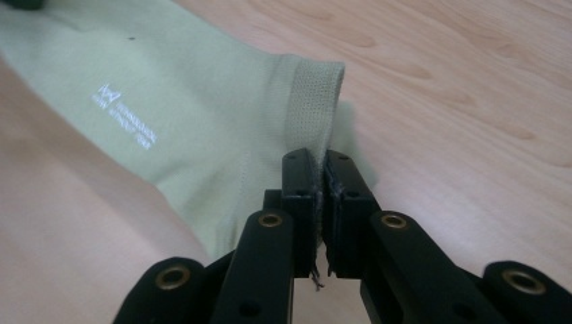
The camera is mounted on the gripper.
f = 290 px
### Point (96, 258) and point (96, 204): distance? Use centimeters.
Around 3.4 centimeters

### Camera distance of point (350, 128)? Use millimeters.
Around 212 millimeters

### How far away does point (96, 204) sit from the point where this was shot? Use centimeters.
Around 19.2 centimeters

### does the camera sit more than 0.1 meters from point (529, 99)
Yes

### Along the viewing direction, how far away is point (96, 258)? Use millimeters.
Around 182 millimeters

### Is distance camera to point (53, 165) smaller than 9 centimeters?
No

